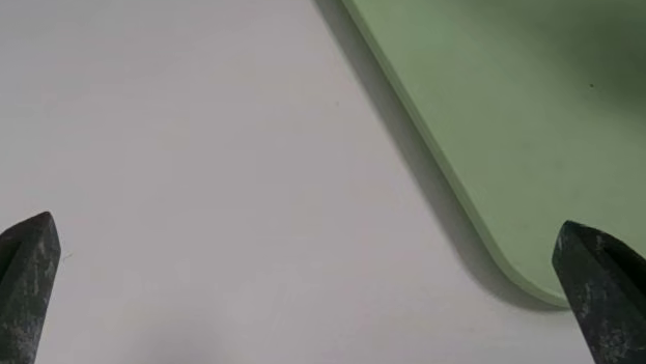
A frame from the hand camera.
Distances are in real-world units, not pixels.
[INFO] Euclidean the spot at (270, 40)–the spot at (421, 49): 6.6 centimeters.
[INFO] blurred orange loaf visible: No.
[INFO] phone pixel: No phone in view.
